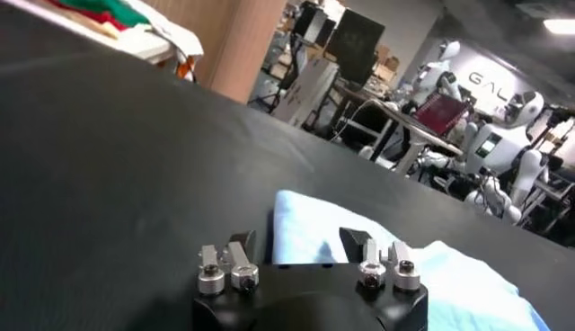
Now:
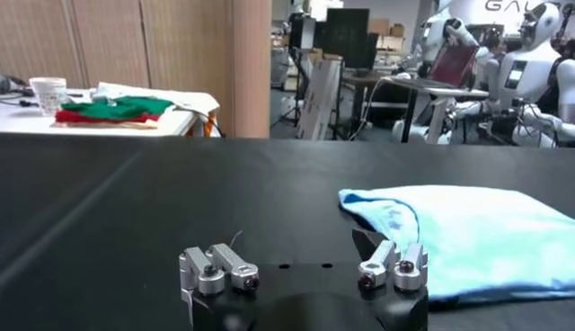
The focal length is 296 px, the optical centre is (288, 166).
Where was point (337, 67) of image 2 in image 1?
[333, 70]
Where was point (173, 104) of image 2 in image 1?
[149, 24]
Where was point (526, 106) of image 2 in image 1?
[490, 178]
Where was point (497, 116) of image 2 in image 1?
[464, 177]
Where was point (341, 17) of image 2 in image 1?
[357, 23]
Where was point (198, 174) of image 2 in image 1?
[149, 114]
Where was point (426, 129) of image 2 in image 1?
[392, 163]
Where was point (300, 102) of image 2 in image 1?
[282, 91]
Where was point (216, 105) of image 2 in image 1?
[200, 52]
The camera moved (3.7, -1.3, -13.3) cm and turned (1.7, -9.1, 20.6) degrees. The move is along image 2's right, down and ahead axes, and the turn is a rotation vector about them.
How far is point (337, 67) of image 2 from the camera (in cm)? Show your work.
In image 1: (333, 70)
Lens distortion: small
Corrected for the turn = (333, 70) rotated by (-1.7, 9.1, -20.6) degrees = (344, 59)
Disparity in y = 59 − 67 = -8 px, too small to triangulate
Depth ≈ 240.4 cm
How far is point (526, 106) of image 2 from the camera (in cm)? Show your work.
In image 1: (490, 178)
Lens distortion: small
Corrected for the turn = (490, 178) rotated by (-1.7, 9.1, -20.6) degrees = (558, 98)
Disparity in x = 558 − 526 = 32 px
Pixels from centre = 558 − 288 = 270 px
Depth = (focal length × move right − pixels from centre × move ahead) ÷ disparity = (296 × 3.7 − 270 × (-13.3)) ÷ 32 = (1095.2 − (-3591)) ÷ 32 = 4686.2 ÷ 32 = 146.4 cm
